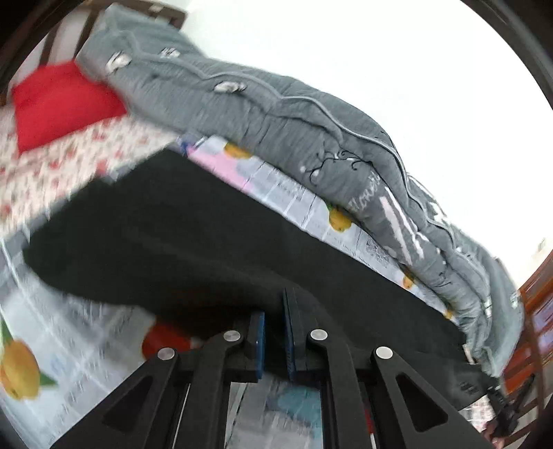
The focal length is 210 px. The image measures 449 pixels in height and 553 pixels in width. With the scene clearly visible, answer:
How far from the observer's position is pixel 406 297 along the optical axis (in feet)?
1.271

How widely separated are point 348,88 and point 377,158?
1.078 feet

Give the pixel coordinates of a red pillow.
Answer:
(59, 104)

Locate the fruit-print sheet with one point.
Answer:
[69,345]

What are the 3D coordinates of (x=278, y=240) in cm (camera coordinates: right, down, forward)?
(0.8, 0.2, 30.6)

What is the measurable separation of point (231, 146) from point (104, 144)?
0.242m

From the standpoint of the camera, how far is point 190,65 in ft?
1.032

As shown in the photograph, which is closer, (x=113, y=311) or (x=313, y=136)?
(x=113, y=311)

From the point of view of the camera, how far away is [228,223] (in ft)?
0.905

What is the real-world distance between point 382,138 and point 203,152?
0.372 metres

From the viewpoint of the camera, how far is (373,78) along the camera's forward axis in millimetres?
468

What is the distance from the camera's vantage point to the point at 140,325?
5.53 inches

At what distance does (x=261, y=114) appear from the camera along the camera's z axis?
0.390 m

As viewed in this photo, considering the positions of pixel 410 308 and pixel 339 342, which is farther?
pixel 410 308

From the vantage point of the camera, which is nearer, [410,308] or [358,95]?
[410,308]

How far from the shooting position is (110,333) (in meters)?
0.120

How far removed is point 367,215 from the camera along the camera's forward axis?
39.7 centimetres

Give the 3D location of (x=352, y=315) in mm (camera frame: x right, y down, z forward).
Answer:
(118, 113, 288)

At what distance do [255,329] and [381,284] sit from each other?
35.5 centimetres

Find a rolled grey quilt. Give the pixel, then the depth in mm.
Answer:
(277, 114), 388 mm
